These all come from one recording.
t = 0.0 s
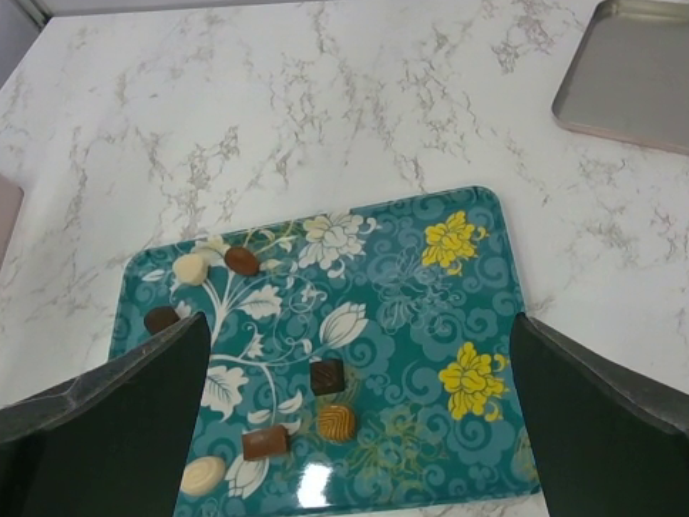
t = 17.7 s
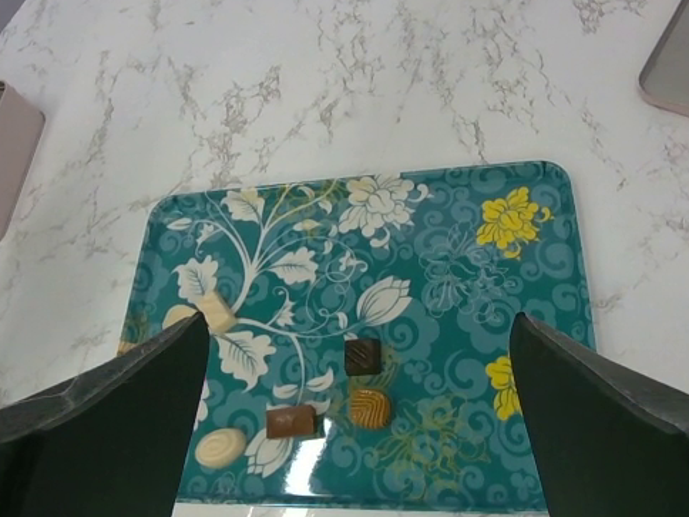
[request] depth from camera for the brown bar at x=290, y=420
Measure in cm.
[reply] 40.5
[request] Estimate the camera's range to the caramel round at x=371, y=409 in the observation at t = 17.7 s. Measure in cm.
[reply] 39.3
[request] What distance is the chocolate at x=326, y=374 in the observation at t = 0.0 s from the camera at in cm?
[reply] 45.3
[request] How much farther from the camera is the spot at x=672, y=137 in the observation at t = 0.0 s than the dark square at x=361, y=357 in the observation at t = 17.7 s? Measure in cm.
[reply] 7.7
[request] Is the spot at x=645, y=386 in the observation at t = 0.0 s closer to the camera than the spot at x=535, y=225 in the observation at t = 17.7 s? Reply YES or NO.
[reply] YES
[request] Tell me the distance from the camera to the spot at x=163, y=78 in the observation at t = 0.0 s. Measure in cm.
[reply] 74.1
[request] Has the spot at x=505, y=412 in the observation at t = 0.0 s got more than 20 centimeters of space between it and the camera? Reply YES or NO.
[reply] YES
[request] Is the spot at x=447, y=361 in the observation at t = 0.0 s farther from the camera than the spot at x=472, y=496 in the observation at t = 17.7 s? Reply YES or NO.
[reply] YES
